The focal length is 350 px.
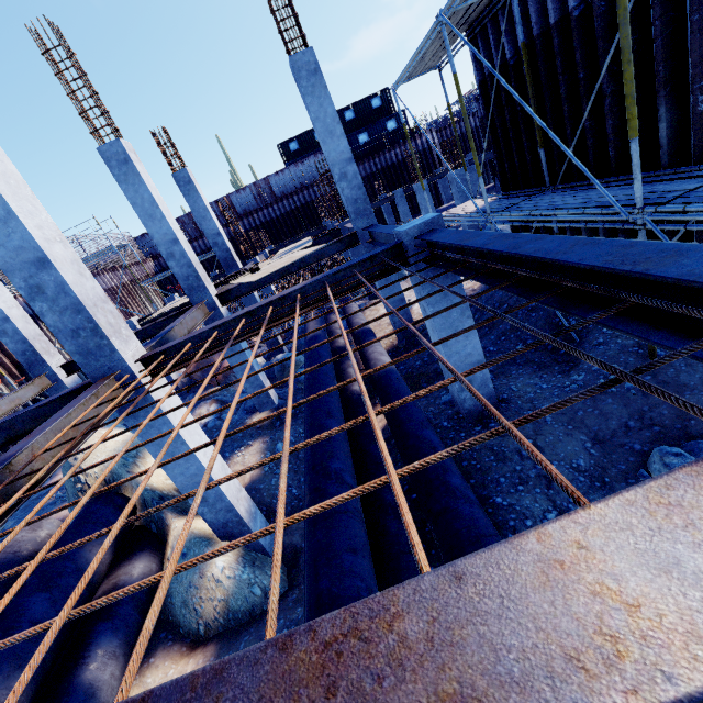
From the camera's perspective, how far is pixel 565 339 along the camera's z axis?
7176mm

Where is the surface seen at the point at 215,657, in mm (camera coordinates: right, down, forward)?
(-2059, 4644, 5336)

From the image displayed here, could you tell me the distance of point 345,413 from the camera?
6891 mm

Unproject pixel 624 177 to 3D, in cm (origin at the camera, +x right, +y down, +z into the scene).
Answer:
(485, -309, 625)

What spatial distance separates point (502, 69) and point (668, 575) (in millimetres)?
10800

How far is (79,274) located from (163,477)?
4.81 m

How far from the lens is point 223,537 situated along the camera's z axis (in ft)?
21.2

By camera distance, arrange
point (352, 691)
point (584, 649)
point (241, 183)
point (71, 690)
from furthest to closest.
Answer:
point (241, 183)
point (71, 690)
point (352, 691)
point (584, 649)

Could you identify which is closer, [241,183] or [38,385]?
[38,385]

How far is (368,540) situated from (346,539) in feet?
1.36

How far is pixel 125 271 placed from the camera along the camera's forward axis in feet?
88.8

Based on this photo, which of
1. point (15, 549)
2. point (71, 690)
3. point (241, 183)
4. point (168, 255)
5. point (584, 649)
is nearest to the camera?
point (584, 649)

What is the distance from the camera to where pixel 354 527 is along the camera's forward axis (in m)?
3.72

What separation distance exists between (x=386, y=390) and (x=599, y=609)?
636 centimetres

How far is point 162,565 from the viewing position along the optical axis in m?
6.70

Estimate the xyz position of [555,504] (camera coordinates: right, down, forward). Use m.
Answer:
(2.51, 1.89, 4.32)

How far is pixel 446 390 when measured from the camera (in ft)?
26.2

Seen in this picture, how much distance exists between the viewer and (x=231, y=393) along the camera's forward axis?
1422 centimetres

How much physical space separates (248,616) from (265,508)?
8.34 feet

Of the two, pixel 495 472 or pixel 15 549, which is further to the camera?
pixel 15 549

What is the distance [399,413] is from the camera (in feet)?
20.1

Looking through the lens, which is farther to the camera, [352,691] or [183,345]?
[183,345]

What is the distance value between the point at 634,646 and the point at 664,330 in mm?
1721
